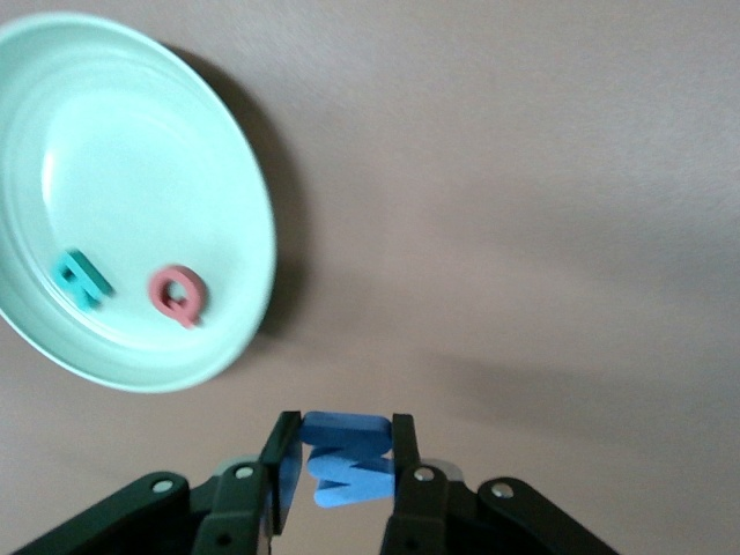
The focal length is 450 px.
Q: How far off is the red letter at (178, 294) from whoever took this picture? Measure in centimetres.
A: 26.5 cm
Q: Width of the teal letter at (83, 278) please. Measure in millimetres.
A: 35 mm
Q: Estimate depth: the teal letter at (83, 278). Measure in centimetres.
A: 26.7 cm
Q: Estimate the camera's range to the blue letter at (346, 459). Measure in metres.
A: 0.156 m
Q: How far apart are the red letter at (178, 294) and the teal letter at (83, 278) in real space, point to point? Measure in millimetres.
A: 60 mm
